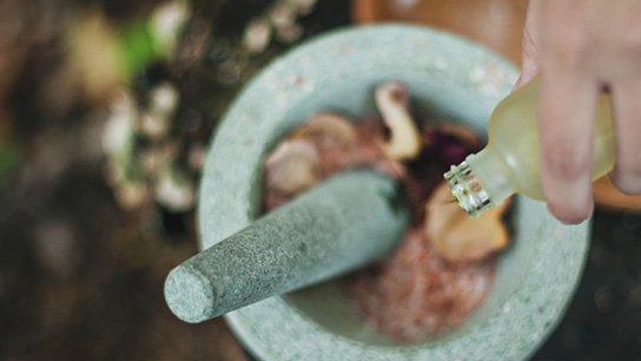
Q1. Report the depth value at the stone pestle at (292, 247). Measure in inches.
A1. Roughly 11.2 in.

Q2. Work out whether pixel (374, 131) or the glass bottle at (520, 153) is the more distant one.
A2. The more distant is pixel (374, 131).

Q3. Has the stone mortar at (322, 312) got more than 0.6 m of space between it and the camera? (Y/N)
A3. N

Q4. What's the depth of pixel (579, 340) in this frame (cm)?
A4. 38.9 cm.

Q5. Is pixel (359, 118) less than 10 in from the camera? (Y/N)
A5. N

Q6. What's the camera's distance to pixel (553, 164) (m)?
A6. Depth: 0.242 m.

